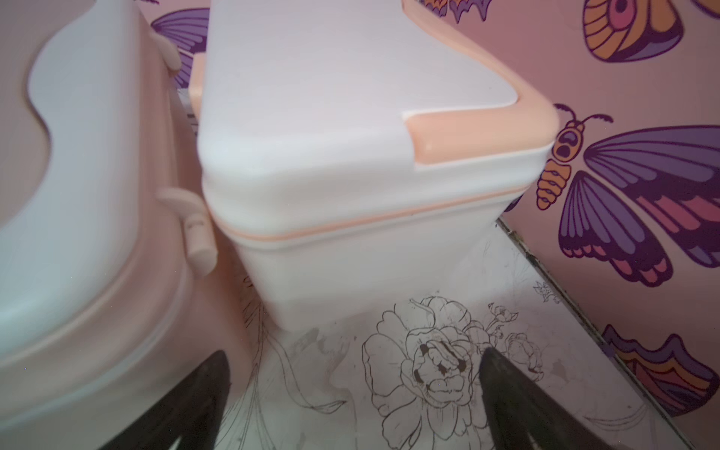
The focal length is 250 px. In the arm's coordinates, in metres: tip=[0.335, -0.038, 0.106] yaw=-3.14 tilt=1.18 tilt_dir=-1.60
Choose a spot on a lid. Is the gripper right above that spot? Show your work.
Lid: at (353, 119)
Spot straight below the gripper: (344, 404)
Error right in the picture ≈ -0.005 m, after correcting for the viewing angle (in raw pixels, the point is right of the landing spot)
Error up in the picture ≈ 0.060 m
Picture right, in the arm's axes = (cos(yaw), sin(yaw)) = (cos(-3.14), sin(-3.14)) = (-1.000, -0.002)
Picture up, in the arm's axes = (-sin(yaw), cos(yaw)) = (0.002, -1.000)
Move = error right × picture right + error up × picture up = -0.005 × (-1.000, -0.002) + 0.060 × (0.002, -1.000) = (0.005, -0.060) m
Target = tip + move = (0.335, -0.038) + (0.005, -0.060) = (0.340, -0.098) m
Length of the move = √(0.005² + (-0.060)²) = 0.060 m
Lined up (within 0.02 m)? 0.060 ≥ 0.02, so no
